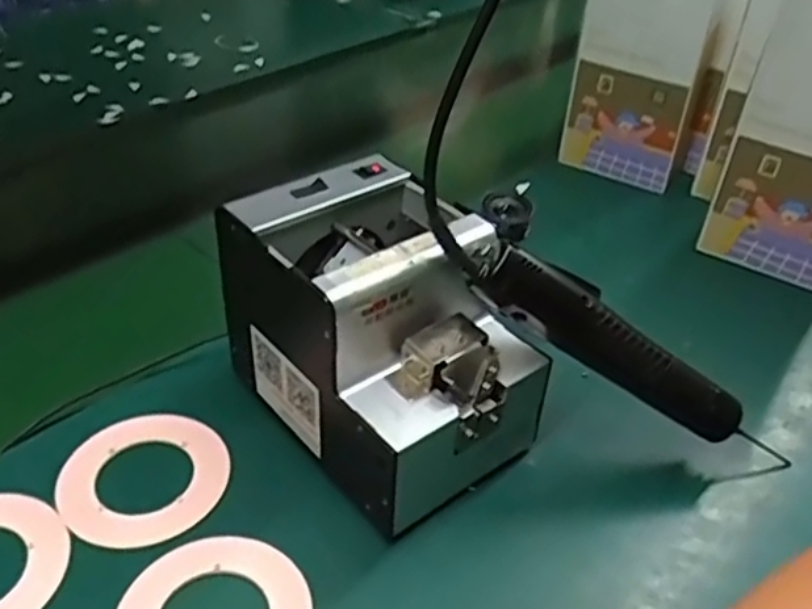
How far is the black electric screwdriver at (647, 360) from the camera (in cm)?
47.9
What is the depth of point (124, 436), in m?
0.480
